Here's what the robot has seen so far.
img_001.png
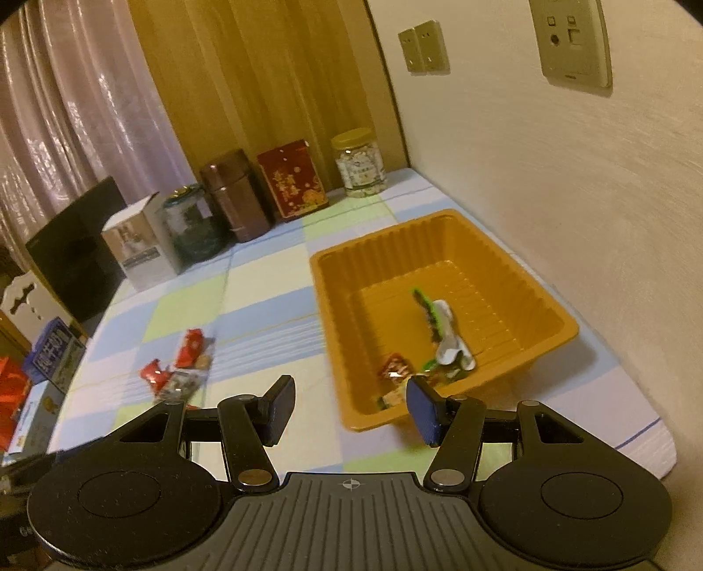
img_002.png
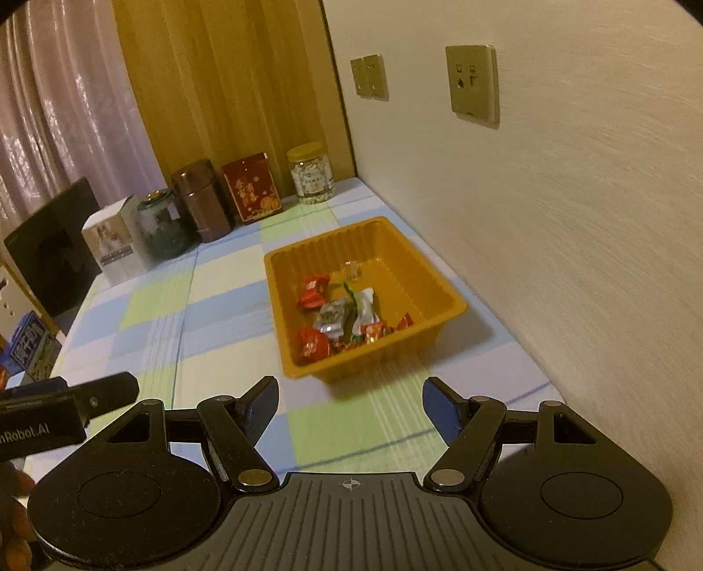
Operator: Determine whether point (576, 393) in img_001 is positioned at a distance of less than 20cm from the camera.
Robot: no
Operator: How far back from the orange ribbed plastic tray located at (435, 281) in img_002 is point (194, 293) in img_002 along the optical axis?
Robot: Looks like 20.8cm.
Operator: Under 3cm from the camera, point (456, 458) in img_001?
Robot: no
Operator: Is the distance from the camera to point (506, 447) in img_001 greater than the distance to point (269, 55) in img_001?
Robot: no
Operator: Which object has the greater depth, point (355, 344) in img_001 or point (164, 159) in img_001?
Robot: Point (164, 159) in img_001 is the farther one.
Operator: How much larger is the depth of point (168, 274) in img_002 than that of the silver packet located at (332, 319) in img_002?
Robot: Something like 27.0cm.
